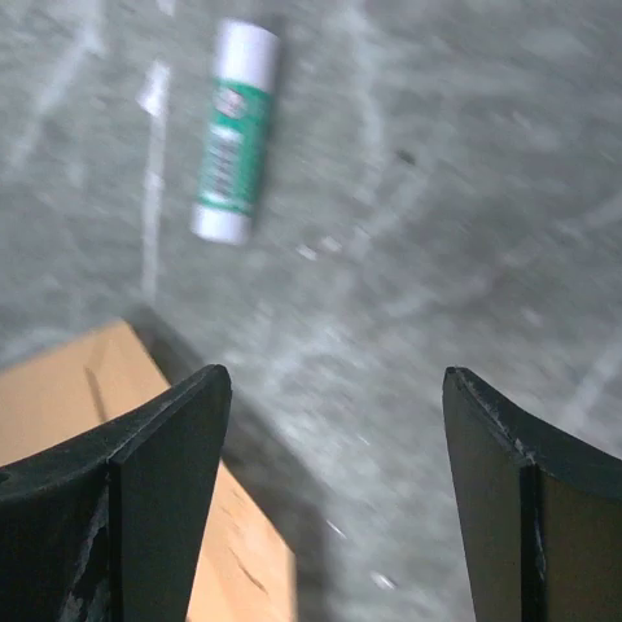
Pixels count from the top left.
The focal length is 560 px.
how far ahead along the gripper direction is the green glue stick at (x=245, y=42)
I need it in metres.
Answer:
0.128 metres
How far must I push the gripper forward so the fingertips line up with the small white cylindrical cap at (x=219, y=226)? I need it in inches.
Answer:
3.3 inches
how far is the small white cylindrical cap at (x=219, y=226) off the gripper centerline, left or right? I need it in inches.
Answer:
left 1.9 inches
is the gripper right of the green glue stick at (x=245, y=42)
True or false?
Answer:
true
